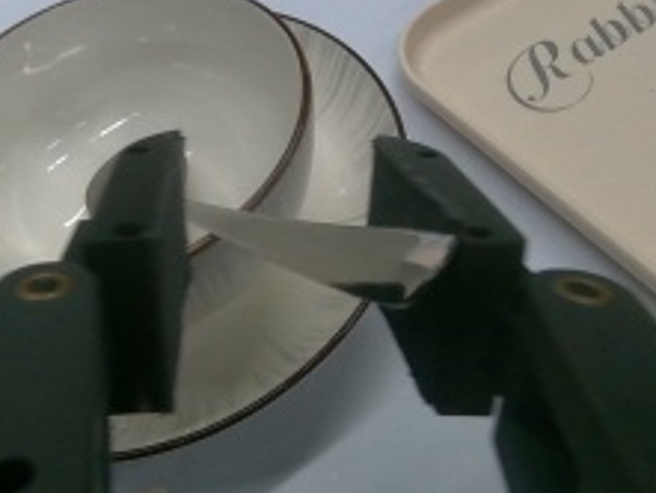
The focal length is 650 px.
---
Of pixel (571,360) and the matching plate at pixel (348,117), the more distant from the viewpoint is the matching plate at pixel (348,117).
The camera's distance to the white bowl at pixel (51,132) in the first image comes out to twenty centimetres.
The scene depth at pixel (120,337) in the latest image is eight centimetres.
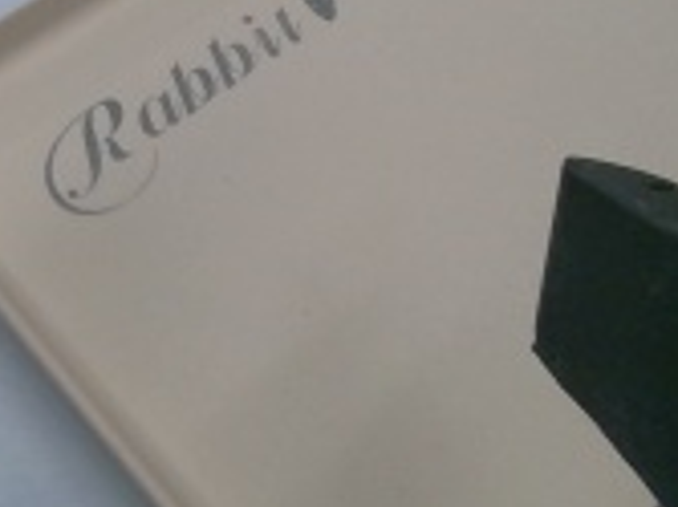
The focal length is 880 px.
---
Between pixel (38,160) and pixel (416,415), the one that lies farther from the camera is pixel (38,160).
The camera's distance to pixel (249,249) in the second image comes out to twenty-one centimetres.
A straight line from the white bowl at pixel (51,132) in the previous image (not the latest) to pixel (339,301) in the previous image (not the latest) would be eleven centimetres long.
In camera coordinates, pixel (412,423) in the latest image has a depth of nineteen centimetres.
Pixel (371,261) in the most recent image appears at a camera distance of twenty-one centimetres.
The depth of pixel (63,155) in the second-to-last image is twenty centimetres.
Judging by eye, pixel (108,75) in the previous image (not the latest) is twenty centimetres from the camera.
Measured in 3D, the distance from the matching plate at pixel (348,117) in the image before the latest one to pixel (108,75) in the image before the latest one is eight centimetres.
